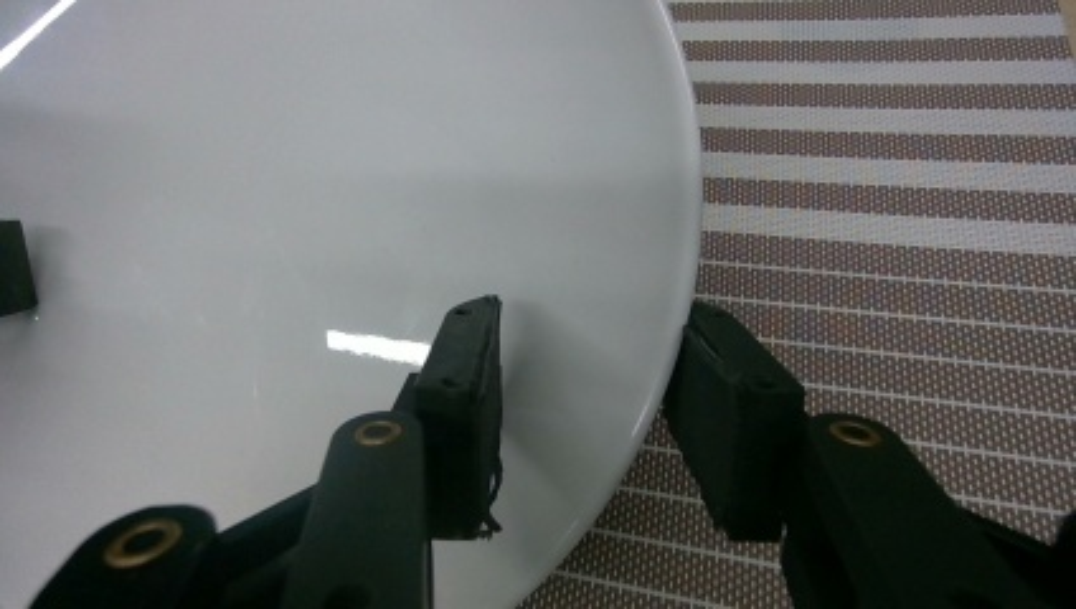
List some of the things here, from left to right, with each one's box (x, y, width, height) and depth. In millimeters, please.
- white plate: [0, 0, 700, 609]; 141 mm
- striped woven placemat: [523, 0, 553, 609]; 184 mm

